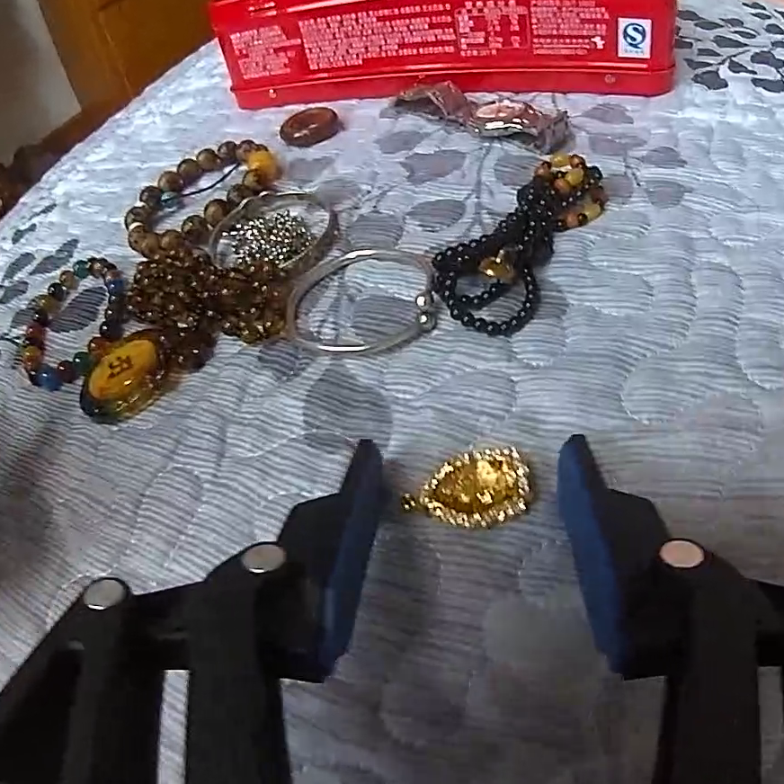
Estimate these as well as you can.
Pushing the leaf-patterned cloth at pixel (741, 373) to the watch moves it, in depth from the camera, farther
To reach the leaf-patterned cloth at pixel (741, 373), the yellow pendant at pixel (120, 387) would have to move horizontally in the image, toward the right.
In the image, the small gold pendant at pixel (471, 490) is, relative to the yellow pendant at pixel (120, 387), on the right.
For the red tin box at pixel (453, 4) to get to the yellow pendant at pixel (120, 387), it must be dragged across the image to the left.
Horizontal move in the image needed to bring the watch to the leaf-patterned cloth at pixel (741, 373): right.
Pushing the red tin box at pixel (453, 4) to the small gold pendant at pixel (471, 490) moves it, in depth from the camera, closer
Pushing the yellow pendant at pixel (120, 387) to the red tin box at pixel (453, 4) moves it, in depth from the camera, farther
